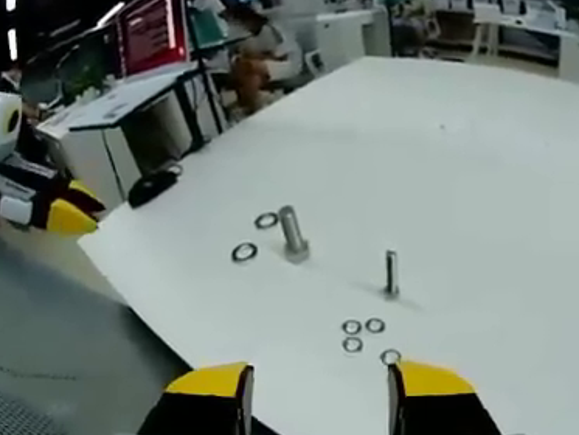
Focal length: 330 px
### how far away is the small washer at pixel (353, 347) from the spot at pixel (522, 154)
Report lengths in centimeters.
45.4

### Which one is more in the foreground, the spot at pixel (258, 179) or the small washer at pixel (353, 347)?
small washer at pixel (353, 347)

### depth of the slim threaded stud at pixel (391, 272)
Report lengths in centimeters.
29.8

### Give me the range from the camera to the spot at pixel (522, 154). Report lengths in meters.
0.464

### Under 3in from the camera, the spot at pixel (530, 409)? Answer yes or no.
no

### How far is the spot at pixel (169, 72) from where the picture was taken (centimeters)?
75.4

